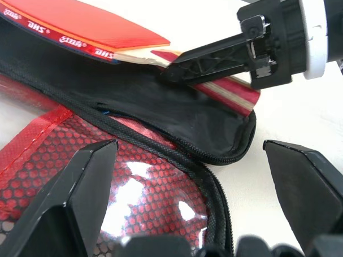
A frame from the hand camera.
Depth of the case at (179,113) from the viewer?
190 mm
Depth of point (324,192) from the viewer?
64 mm
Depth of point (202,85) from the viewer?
189 mm
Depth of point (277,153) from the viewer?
93 mm
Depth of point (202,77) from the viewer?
176 mm
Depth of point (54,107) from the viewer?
149 mm
